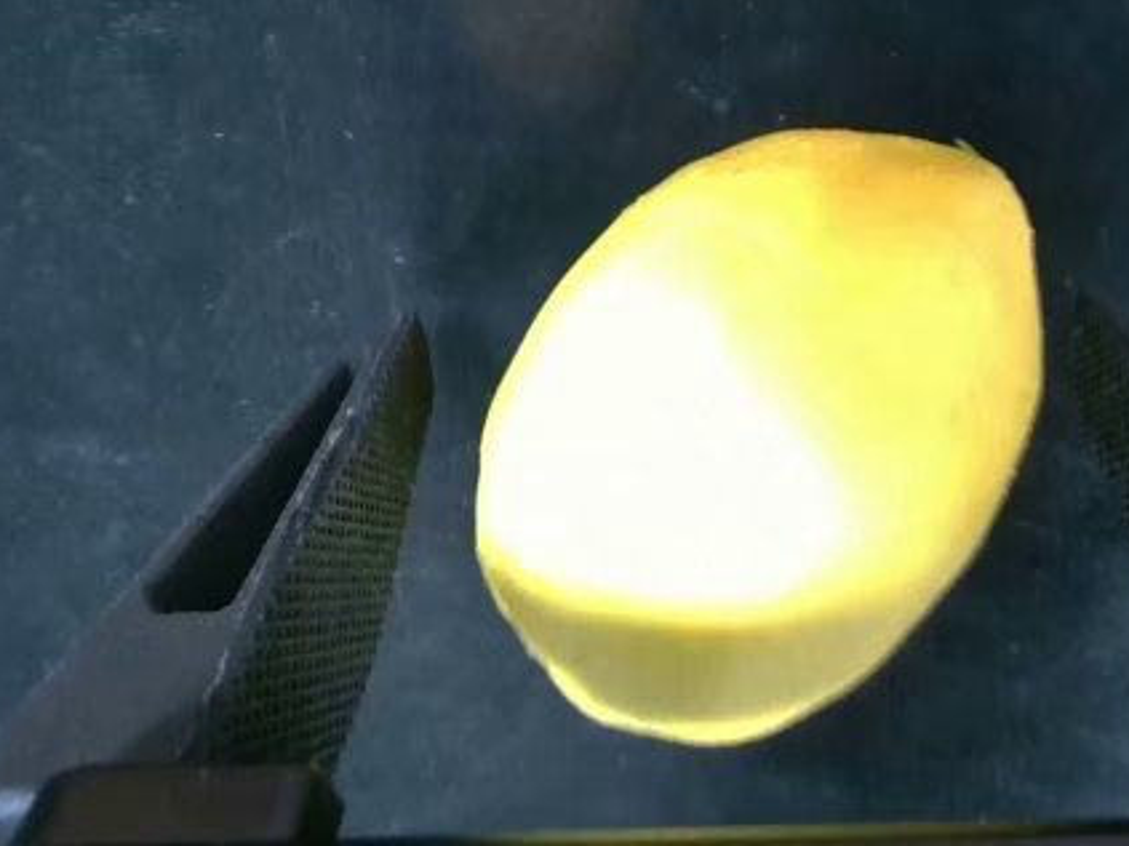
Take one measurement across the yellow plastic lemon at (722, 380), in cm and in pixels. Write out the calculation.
Physical size ≈ 5.4 cm
Endpoints: (580, 258), (951, 579)
Size in pixels = √((951 - 580)² + (579 - 258)²) = 491 px
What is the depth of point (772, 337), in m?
0.083
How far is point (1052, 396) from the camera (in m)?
0.153
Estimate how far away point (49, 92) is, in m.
0.123
